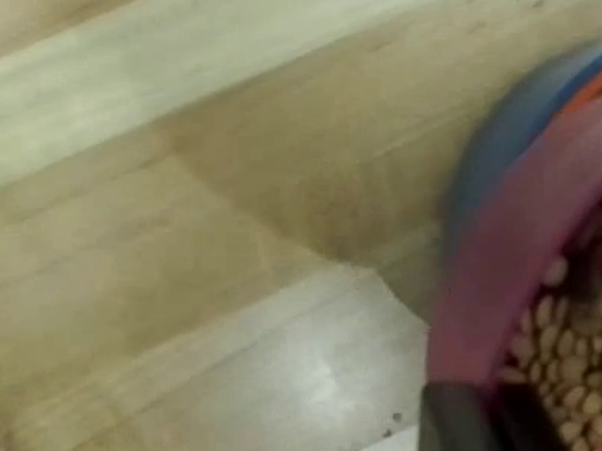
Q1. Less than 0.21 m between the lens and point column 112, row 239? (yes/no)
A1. no

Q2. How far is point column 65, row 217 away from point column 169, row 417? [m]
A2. 0.059 m

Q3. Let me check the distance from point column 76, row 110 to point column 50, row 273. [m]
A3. 0.040 m

